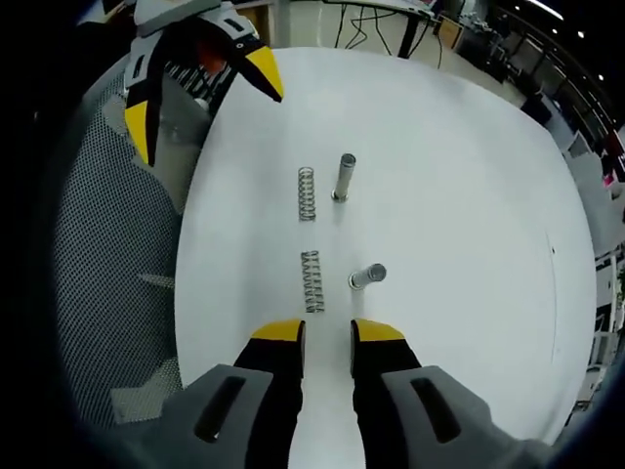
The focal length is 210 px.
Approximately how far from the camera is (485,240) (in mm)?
192

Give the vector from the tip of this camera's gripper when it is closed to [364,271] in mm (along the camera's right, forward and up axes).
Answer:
(25, 5, 36)

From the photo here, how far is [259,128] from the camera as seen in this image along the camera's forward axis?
9.16 inches

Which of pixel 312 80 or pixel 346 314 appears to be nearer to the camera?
pixel 346 314

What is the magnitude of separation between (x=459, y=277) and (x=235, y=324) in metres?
0.222

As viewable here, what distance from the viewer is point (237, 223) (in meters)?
0.188

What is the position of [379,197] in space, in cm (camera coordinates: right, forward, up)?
(6.0, 20.3, 3.4)

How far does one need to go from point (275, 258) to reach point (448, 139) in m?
0.291

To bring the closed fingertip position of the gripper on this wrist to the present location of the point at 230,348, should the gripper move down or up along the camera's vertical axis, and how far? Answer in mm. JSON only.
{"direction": "down", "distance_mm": 41}

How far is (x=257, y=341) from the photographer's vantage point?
83 mm

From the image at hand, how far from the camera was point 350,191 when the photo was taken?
20.3 cm

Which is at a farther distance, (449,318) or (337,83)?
(337,83)

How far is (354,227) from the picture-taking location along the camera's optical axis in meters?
0.190

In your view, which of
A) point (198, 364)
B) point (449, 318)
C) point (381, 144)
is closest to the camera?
point (198, 364)

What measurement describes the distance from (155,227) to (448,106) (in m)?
0.499

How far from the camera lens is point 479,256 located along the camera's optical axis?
0.607 feet

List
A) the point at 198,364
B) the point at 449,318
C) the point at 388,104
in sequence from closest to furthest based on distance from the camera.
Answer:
1. the point at 198,364
2. the point at 449,318
3. the point at 388,104

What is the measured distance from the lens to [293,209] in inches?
7.66

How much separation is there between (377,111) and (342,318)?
0.267 meters

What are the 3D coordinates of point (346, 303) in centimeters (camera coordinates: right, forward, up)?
(2.2, 16.7, -6.1)

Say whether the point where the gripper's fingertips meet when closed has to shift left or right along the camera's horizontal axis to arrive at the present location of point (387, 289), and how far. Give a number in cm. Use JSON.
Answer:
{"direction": "right", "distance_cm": 5.5}

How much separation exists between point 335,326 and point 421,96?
0.386m

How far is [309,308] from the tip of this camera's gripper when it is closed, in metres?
0.040

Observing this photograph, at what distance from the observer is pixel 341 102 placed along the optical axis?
0.256 metres

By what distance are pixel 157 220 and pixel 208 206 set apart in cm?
7.0

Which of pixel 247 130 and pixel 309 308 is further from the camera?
pixel 247 130

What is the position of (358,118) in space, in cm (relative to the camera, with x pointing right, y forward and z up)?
(5.2, 24.4, 15.0)
